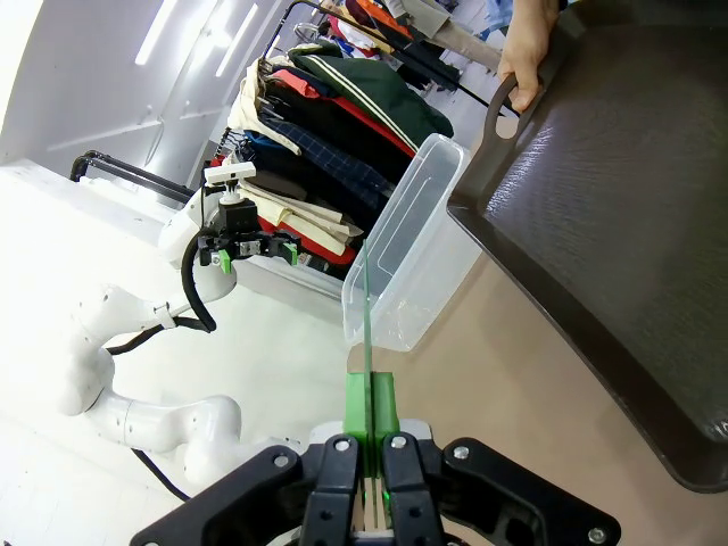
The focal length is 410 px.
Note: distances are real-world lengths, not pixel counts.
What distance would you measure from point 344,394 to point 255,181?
3.777ft

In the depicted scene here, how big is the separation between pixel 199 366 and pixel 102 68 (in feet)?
6.420

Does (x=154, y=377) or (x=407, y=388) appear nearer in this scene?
(x=407, y=388)

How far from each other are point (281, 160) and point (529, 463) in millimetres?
1600

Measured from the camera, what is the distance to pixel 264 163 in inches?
66.21

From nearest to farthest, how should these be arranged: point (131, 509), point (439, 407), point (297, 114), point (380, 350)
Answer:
point (439, 407) < point (380, 350) < point (297, 114) < point (131, 509)

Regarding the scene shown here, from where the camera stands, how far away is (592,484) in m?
0.256

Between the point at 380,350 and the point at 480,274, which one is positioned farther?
the point at 380,350

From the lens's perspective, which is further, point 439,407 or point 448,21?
point 448,21

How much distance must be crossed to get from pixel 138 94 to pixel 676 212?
348.6 centimetres

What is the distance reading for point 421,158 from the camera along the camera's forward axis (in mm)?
634

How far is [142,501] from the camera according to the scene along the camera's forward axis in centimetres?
229.6

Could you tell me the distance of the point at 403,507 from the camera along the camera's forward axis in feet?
0.267

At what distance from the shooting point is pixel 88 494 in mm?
2094

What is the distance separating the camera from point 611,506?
0.229m

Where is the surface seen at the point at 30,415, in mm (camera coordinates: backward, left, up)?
(-2042, 2310, -916)

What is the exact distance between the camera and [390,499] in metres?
0.086

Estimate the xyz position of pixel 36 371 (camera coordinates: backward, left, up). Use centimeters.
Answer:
(-188.7, 199.6, -53.8)

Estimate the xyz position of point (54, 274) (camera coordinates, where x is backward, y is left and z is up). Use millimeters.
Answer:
(-1653, 1569, 42)

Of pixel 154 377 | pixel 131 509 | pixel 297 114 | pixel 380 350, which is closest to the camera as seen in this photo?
pixel 380 350

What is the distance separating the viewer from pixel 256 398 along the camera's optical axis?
2047 mm

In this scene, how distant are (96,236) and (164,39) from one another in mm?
1967

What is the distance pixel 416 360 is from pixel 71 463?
9.474 feet
